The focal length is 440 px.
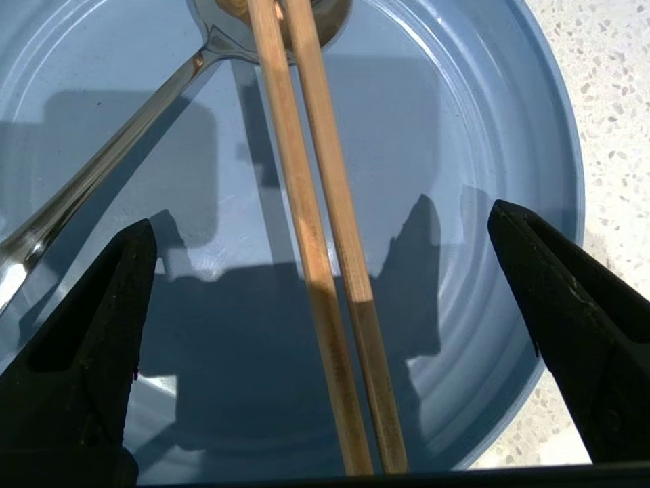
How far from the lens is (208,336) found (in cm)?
15.5

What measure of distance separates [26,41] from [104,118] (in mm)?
35

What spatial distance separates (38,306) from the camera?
138mm

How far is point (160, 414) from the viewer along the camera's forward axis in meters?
0.149

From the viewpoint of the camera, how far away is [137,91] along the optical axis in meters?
0.152

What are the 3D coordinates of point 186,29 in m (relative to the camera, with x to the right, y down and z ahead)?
(-0.050, -0.078, 0.157)

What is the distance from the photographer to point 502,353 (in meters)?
0.162

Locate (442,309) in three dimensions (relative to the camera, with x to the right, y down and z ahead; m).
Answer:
(0.045, 0.025, 0.174)

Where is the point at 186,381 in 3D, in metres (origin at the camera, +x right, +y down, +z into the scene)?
(-0.049, 0.049, 0.152)

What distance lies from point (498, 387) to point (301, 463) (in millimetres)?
73

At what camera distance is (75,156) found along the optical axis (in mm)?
146

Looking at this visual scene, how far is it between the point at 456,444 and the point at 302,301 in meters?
0.071

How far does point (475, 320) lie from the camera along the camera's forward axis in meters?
0.172

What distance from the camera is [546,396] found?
0.182m

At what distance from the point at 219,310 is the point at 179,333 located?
0.052 ft

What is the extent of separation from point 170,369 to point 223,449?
0.111 feet

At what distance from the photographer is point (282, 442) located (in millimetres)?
155

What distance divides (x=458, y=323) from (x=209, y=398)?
9.8 centimetres
